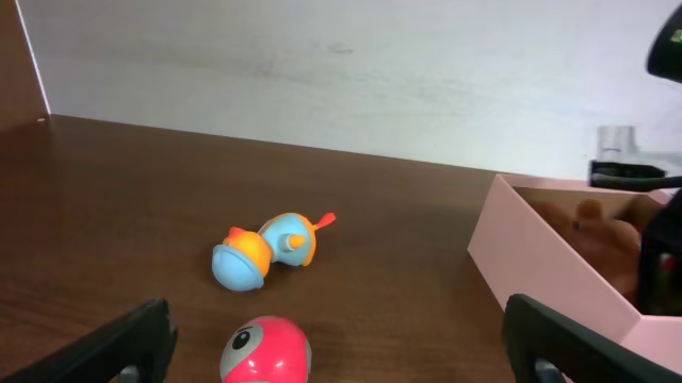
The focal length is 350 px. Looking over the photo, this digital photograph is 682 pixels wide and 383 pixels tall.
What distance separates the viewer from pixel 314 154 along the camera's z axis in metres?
0.60

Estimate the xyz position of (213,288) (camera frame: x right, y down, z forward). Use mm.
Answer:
(-119, 90, 320)

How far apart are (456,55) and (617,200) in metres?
0.31

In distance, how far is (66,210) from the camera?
0.40 meters

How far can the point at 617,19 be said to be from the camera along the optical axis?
1.652 ft

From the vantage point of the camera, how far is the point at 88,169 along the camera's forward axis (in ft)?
1.57

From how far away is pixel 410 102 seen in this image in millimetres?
584

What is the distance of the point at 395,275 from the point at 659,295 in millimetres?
208

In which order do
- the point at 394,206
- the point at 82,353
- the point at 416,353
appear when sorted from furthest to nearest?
the point at 394,206, the point at 416,353, the point at 82,353

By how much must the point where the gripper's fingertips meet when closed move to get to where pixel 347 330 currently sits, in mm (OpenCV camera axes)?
(6, 85, 203)

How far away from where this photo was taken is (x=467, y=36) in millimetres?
528

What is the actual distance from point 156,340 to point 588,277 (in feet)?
0.84

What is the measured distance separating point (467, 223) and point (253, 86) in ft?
1.34

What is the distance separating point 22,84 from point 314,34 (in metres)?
0.50

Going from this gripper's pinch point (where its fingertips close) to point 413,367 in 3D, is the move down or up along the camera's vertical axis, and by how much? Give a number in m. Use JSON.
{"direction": "down", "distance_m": 0.106}

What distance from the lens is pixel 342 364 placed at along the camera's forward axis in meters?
0.27

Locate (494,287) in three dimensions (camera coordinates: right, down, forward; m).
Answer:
(0.157, 0.097, 0.352)

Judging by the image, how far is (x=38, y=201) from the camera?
1.326ft

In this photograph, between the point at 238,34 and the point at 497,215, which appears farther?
the point at 238,34

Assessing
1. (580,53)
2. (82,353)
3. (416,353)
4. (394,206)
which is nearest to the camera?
(82,353)

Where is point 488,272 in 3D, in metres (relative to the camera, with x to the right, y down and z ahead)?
(0.155, 0.085, 0.364)

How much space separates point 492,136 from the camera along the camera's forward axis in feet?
1.98

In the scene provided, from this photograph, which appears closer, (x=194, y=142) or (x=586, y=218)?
(x=586, y=218)

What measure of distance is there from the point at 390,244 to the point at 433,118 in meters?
0.28

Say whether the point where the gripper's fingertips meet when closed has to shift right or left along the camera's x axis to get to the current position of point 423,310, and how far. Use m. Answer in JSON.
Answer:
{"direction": "right", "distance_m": 0.079}

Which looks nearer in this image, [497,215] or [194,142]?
[497,215]

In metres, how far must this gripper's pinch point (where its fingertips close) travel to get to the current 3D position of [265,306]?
0.23
